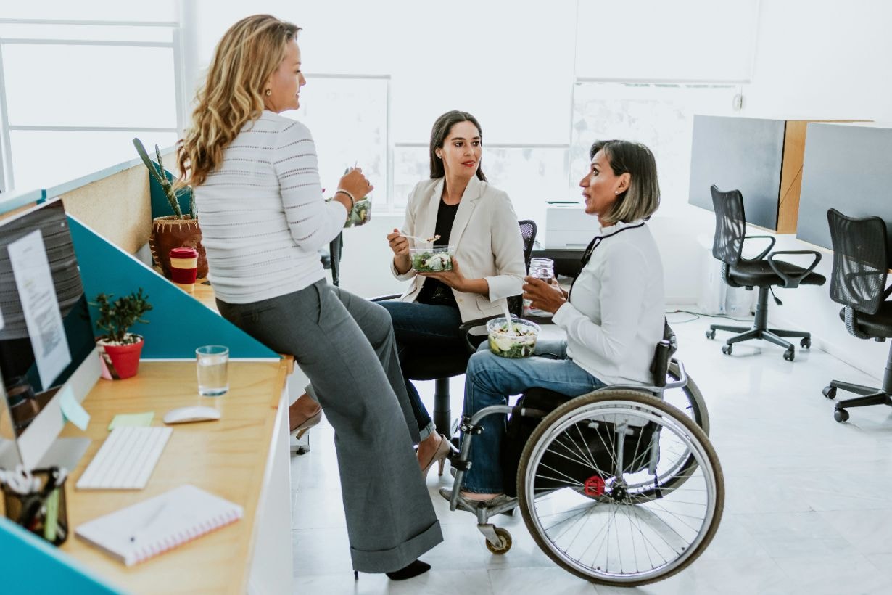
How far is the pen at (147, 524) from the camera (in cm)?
127.8
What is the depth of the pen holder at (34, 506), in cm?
115.8
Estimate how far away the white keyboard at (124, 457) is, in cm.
148.4
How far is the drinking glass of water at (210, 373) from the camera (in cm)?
182.5
